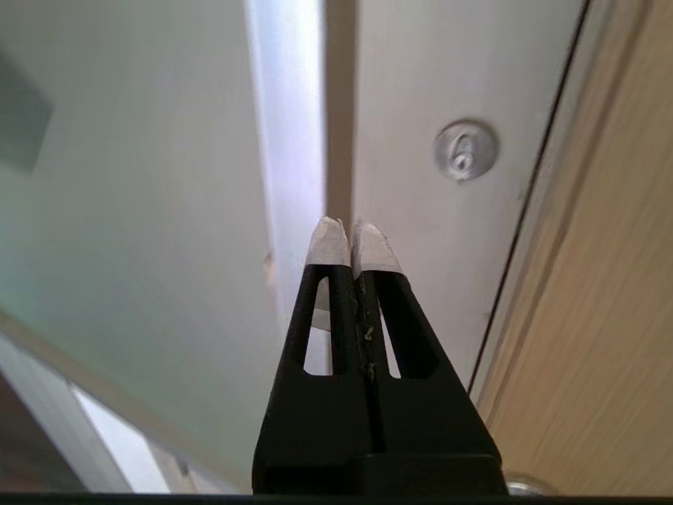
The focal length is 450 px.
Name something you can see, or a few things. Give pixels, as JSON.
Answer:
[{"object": "round lock", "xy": [466, 149]}]

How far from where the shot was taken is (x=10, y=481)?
0.711 meters

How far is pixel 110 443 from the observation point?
871 mm

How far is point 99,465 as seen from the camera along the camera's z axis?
89.6 cm

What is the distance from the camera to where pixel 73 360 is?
0.497 metres

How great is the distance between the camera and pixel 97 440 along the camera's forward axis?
865 mm
